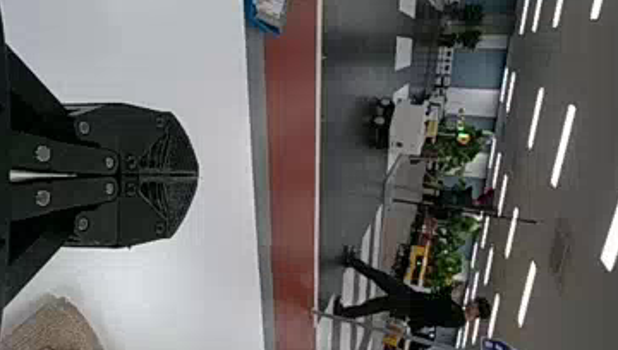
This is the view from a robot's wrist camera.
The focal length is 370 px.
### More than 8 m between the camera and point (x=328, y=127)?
No

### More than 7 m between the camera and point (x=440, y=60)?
Yes

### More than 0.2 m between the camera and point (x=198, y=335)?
Yes

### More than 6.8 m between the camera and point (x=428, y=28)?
Yes

